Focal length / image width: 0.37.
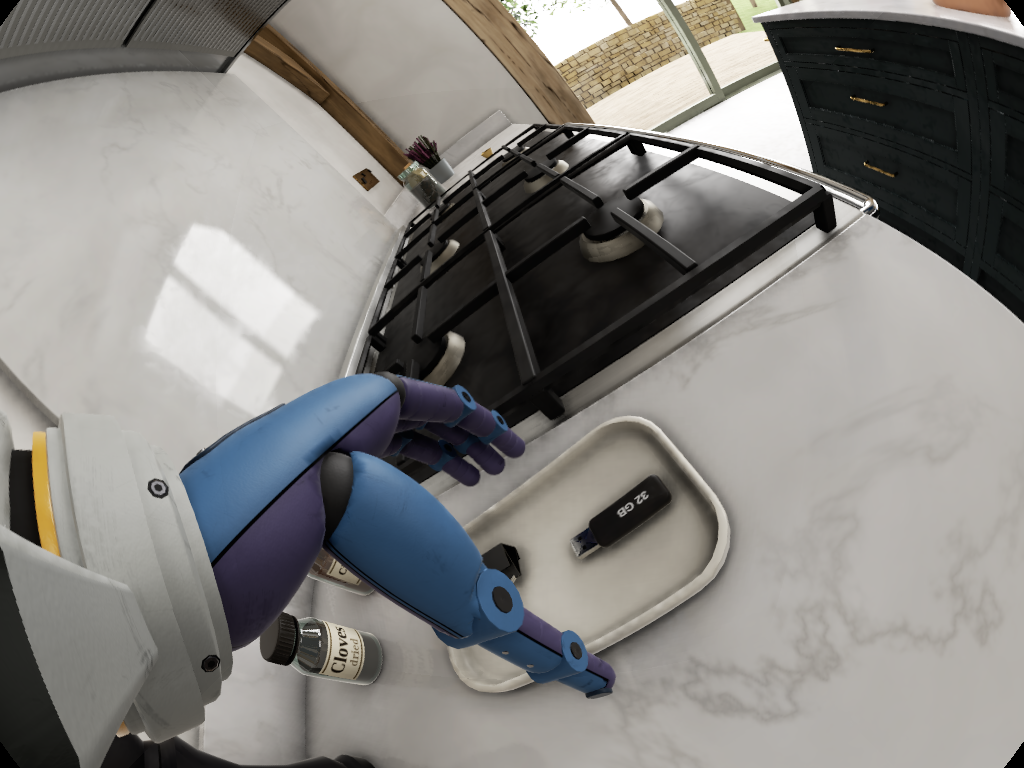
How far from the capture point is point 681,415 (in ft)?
0.657

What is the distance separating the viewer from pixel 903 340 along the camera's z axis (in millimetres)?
123

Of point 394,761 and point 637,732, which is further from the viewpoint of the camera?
point 394,761

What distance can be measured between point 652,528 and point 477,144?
195.5cm

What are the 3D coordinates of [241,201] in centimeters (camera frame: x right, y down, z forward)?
(-51.7, -34.9, 52.9)

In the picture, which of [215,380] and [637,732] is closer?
[637,732]

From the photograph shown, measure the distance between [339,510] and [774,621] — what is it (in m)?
0.168

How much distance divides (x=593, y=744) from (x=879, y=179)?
6.026 ft

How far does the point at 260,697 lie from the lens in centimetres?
19.6

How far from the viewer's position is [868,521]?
10.2 centimetres

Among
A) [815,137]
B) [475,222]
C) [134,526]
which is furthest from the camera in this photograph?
[815,137]

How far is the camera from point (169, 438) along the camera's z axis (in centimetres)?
26.6

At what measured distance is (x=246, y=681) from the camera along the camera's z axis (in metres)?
0.196

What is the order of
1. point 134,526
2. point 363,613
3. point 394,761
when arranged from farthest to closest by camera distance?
point 363,613 > point 394,761 > point 134,526

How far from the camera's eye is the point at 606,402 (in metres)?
0.242

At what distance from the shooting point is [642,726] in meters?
0.111

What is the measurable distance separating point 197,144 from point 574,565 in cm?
92.7

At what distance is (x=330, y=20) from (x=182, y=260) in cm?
178.9

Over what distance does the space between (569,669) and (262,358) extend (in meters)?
0.510

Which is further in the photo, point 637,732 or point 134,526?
point 637,732

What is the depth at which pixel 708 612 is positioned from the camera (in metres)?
0.130

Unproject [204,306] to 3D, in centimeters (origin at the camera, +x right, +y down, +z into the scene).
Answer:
(-41.0, -10.3, 37.7)

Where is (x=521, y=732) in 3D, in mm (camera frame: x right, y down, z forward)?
(5, 182, 137)
